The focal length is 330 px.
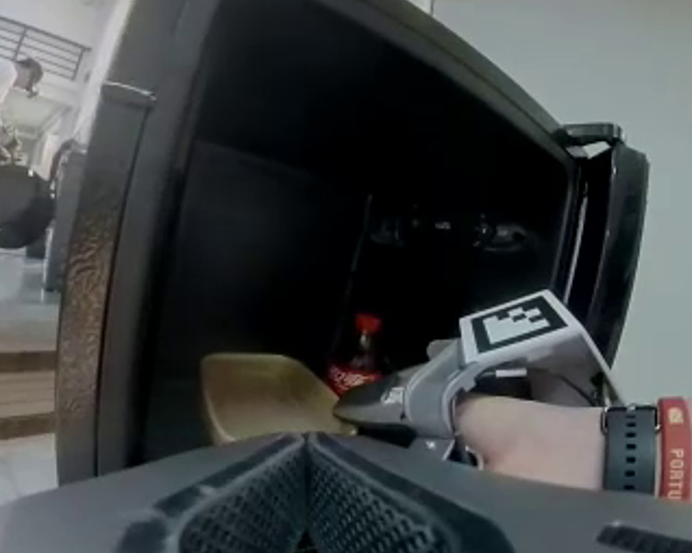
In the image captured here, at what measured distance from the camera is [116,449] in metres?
0.130

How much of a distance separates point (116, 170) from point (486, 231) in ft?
1.111

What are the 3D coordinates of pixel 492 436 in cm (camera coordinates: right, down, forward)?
(7.8, 8.3, 15.9)

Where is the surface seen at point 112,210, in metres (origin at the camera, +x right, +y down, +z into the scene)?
(-0.101, -0.030, 0.121)

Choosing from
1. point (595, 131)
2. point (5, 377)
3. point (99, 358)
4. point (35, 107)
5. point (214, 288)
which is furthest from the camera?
point (35, 107)

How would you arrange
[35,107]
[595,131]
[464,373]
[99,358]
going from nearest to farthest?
[99,358] → [464,373] → [595,131] → [35,107]

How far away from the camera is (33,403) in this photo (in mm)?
931

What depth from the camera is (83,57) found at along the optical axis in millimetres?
2669

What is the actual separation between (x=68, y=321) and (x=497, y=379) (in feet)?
0.734

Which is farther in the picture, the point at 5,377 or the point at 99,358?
the point at 5,377

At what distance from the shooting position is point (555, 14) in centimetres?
128.2

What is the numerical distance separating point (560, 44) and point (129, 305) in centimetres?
198.8

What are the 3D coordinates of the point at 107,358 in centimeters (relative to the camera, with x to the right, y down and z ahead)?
(-10.8, 3.8, 12.5)

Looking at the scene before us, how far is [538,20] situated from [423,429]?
2.039 m

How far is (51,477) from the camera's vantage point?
752 millimetres

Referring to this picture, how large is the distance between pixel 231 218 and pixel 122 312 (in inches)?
13.66

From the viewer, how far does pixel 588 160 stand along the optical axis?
31.3cm

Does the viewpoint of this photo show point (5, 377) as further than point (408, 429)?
Yes

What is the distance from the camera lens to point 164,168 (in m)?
0.131

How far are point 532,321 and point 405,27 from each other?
200 millimetres

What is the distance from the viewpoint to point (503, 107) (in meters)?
0.242

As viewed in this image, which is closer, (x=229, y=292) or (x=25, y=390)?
(x=229, y=292)

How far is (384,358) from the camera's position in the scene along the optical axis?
1.312 ft
